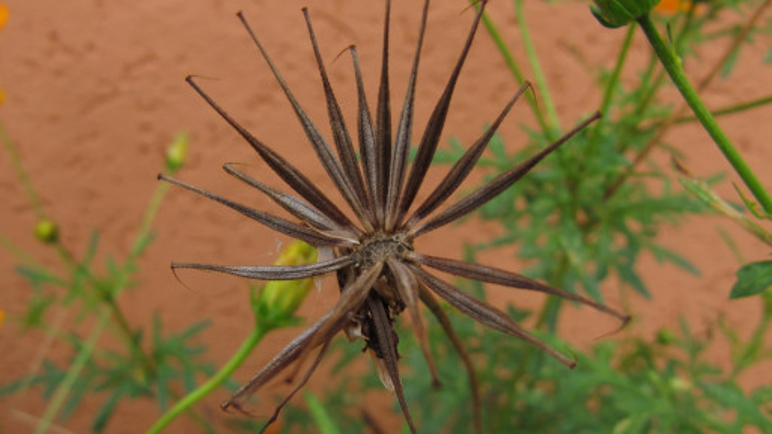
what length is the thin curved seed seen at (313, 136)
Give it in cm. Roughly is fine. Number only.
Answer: 2
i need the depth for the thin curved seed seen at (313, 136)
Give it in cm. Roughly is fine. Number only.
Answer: 10
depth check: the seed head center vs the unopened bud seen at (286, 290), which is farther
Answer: unopened bud
